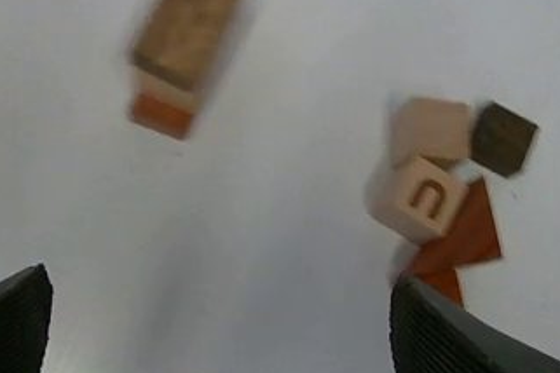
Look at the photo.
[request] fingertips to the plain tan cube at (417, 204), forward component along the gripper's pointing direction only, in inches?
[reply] 4.9 inches
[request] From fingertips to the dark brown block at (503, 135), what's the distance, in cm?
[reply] 25.2 centimeters
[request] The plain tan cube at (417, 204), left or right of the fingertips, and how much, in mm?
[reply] right: 86 millimeters
